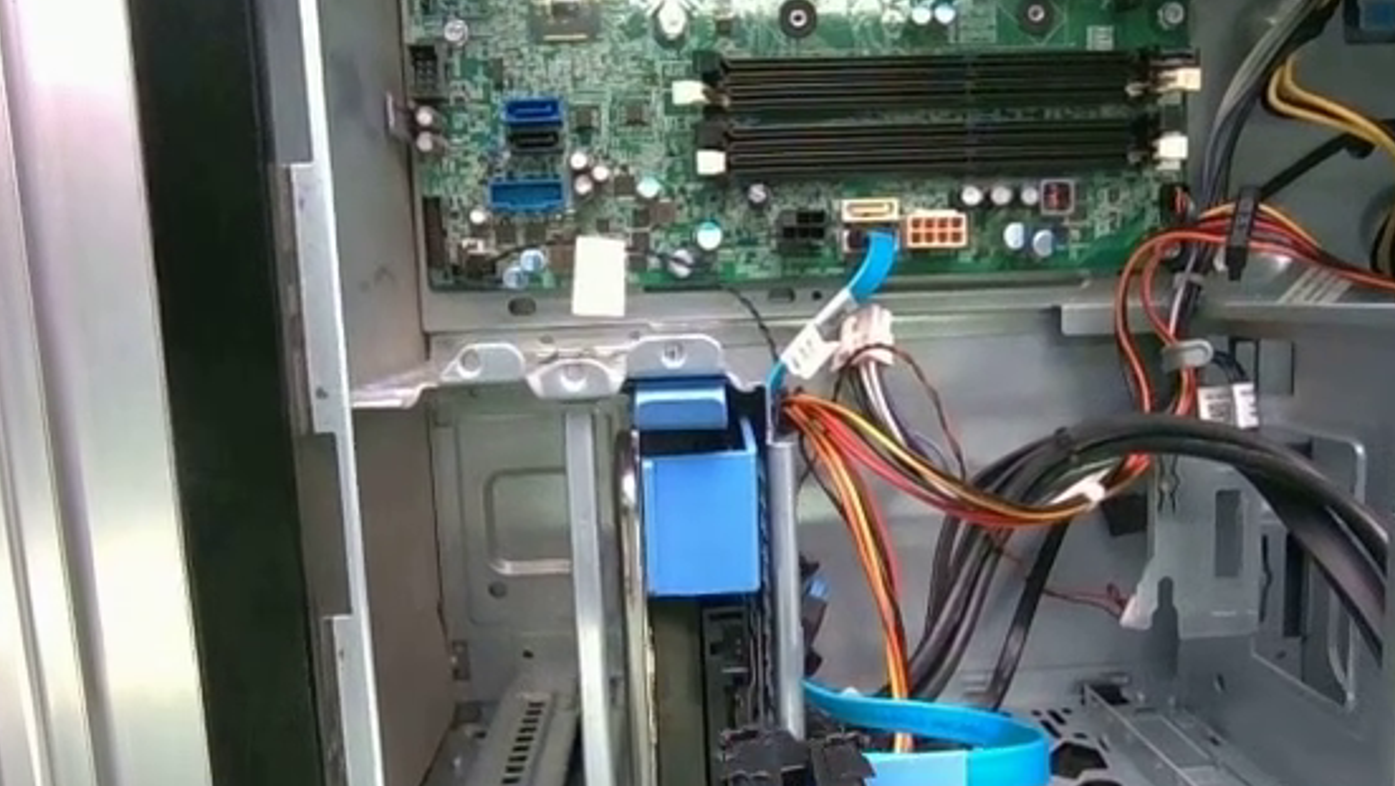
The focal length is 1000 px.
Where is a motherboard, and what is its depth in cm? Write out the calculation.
Position in the image: (729, 36)
Edge pixels: (408, 44), (1189, 44)
Size in the image = 1189 − 408 = 781 px
Physical size ≈ 25.0 cm
Distance = focal length × physical size ÷ size in the image = 1000 × 25.0 ÷ 781 = 32.0 cm
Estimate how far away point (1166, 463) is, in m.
0.296
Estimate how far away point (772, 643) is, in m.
0.202
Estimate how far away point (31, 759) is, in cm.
35.0
